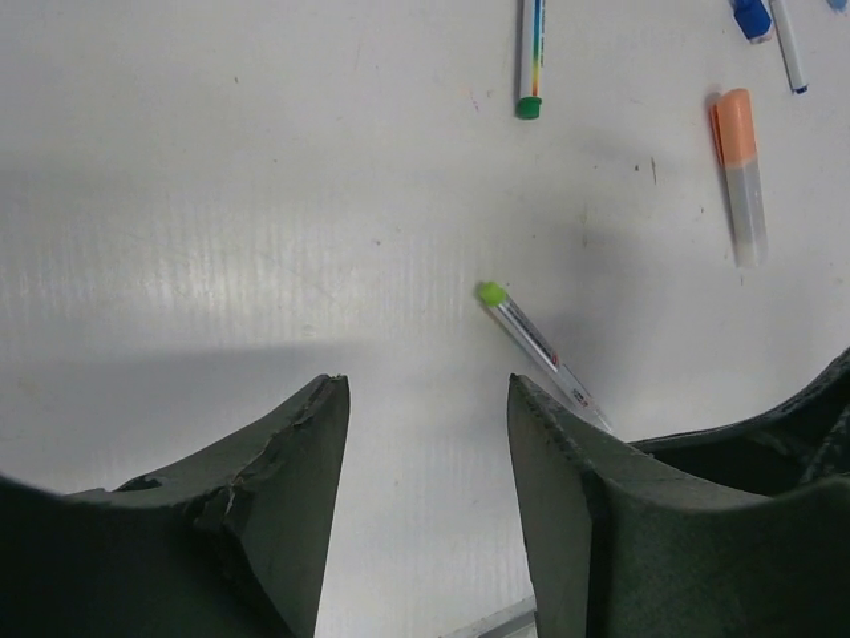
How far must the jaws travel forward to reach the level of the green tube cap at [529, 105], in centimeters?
14.7 centimeters.
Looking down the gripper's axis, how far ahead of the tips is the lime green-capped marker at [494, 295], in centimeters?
7.9 centimeters.
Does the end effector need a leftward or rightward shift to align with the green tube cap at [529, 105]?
Right.
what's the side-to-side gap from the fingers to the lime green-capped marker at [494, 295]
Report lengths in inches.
1.2 inches right.
